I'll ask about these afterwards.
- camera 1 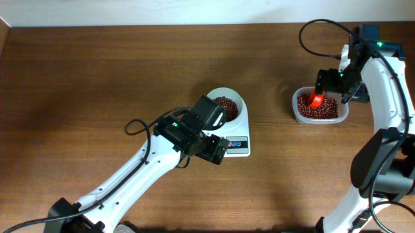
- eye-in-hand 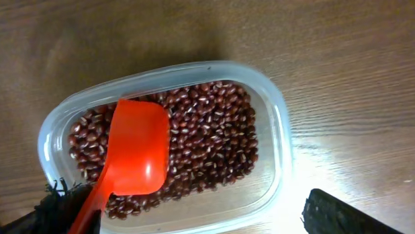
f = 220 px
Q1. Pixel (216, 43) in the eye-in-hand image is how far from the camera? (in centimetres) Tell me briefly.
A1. It's roughly 19.0 cm from the lens.

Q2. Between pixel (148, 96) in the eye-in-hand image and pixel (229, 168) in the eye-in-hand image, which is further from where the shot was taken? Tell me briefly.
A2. The farther one is pixel (229, 168) in the eye-in-hand image.

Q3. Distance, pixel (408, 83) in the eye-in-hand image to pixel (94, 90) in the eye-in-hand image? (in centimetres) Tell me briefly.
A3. ~26.9 cm

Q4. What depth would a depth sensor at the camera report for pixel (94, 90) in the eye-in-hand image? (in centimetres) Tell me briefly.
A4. Approximately 12.9 cm.

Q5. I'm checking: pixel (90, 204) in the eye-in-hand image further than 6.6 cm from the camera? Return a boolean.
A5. true

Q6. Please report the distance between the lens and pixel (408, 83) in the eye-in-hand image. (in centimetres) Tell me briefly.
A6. The depth is 20.7 cm.

